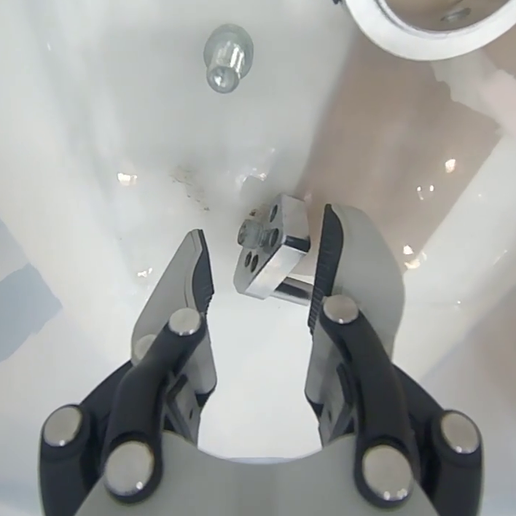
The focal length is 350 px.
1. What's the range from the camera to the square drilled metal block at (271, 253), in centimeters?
About 11.6 centimeters.
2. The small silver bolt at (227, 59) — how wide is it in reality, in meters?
About 0.013 meters.
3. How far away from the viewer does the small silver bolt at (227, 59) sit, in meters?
About 0.089 meters.
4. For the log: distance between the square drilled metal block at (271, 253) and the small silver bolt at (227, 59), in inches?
About 2.4 inches.
